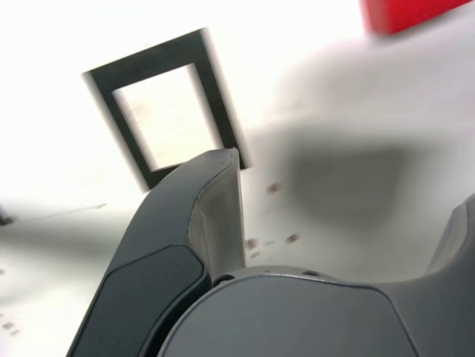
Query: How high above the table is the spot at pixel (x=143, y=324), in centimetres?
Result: Its height is 17.5 centimeters.
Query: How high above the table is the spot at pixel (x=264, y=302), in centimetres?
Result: It's 17.0 centimeters up.
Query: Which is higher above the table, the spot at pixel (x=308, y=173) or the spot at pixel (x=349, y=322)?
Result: It's the spot at pixel (x=349, y=322).
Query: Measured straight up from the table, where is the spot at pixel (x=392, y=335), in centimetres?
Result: It's 17.5 centimeters up.
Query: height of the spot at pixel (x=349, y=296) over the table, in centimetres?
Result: It's 16.8 centimeters up.
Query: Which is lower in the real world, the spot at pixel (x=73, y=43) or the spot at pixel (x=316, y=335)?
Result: It's the spot at pixel (x=73, y=43).
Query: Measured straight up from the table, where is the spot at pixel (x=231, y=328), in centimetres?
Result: It's 17.6 centimeters up.
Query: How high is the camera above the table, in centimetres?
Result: The camera is at 20.8 centimeters.
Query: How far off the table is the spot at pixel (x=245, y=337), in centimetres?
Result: Its height is 17.7 centimeters.
